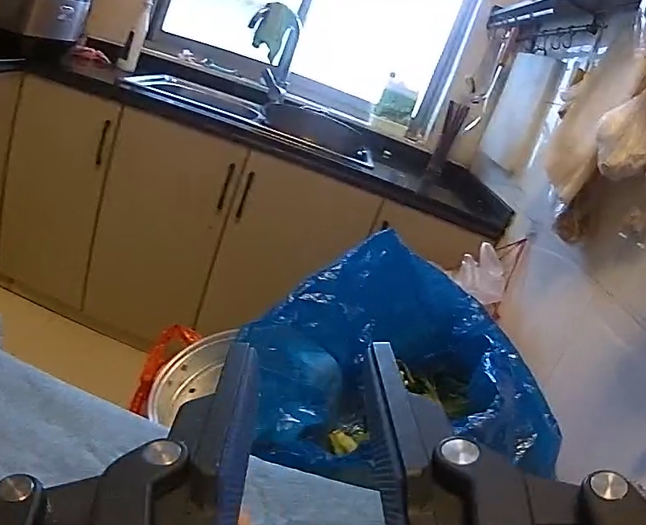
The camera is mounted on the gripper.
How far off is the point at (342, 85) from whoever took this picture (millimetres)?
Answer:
Close to 1766 millimetres.
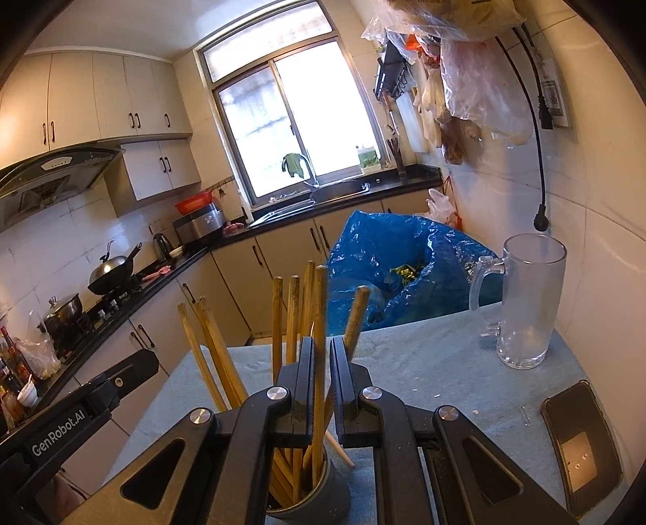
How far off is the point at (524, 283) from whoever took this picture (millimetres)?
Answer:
Close to 189 millimetres.
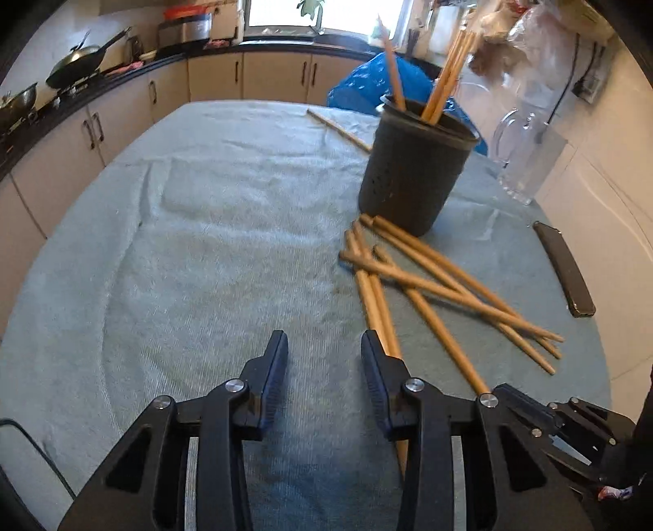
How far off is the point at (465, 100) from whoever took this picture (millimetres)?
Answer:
Close to 767 millimetres.
